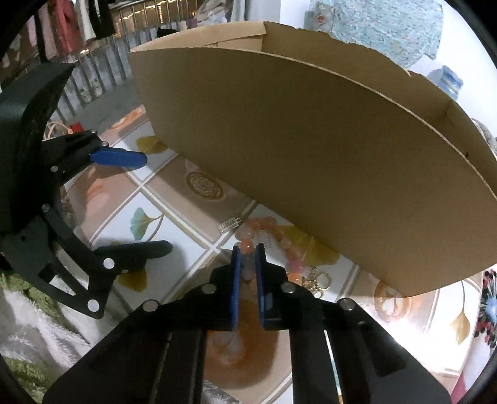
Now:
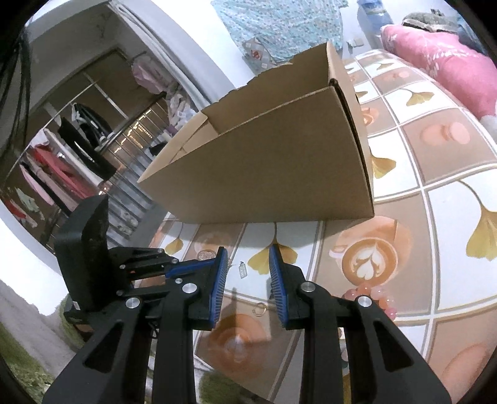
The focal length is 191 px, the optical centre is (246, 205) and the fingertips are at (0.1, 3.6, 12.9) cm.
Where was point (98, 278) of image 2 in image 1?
[20, 186]
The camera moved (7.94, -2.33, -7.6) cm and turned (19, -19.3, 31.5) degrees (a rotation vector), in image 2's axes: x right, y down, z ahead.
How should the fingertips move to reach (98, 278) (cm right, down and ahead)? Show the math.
In image 1: (20, 186)
Lens distortion: too large to triangulate
Estimated depth: about 11.3 cm
Right of the camera: about -12.2 cm
Down from the camera: about 6.0 cm
From the fingertips = (right, down, depth) - fingertips = (-12.2, 6.0, 11.3) - (0.1, 3.6, 12.9) = (-12.3, 2.4, -1.6) cm
Between the fingers? no
